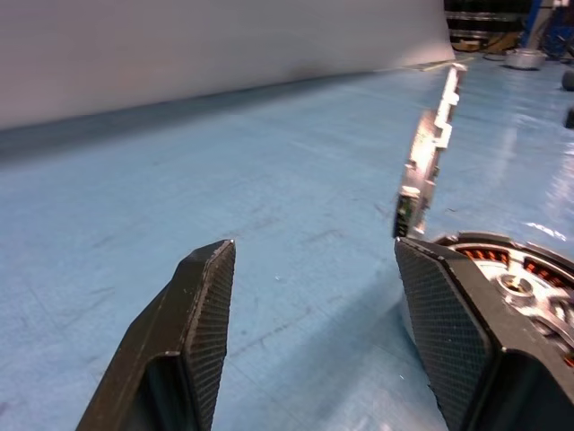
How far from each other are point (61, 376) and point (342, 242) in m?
0.171

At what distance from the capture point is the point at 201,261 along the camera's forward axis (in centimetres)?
8.4

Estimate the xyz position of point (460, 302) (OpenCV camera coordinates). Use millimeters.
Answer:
(34, 17, 70)

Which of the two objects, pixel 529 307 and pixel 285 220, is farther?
pixel 285 220

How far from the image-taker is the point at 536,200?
309mm

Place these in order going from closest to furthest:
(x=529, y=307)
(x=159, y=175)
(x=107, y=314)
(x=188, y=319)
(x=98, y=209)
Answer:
(x=188, y=319), (x=529, y=307), (x=107, y=314), (x=98, y=209), (x=159, y=175)

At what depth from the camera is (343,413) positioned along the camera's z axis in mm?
142

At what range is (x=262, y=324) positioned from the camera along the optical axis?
180mm

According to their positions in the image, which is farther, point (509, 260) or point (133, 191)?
point (133, 191)

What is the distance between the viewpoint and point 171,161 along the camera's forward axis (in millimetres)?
352

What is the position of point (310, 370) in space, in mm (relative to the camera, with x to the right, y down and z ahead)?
(11, 68, 158)

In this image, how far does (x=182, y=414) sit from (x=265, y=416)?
85 millimetres

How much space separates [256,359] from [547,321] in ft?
0.425

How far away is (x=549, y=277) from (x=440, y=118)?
11.7 centimetres

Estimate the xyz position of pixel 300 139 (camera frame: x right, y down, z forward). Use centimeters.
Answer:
(1.6, -9.3, 41.8)

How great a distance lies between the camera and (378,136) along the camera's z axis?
44.0 centimetres

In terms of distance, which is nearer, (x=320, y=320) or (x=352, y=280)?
(x=320, y=320)

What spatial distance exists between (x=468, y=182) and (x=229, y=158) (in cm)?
23.5

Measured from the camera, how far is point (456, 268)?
0.251 ft

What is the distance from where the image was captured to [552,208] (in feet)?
0.973

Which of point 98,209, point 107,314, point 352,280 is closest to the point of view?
point 107,314

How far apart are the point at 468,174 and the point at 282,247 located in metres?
0.227

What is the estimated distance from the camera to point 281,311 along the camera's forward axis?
0.188 meters
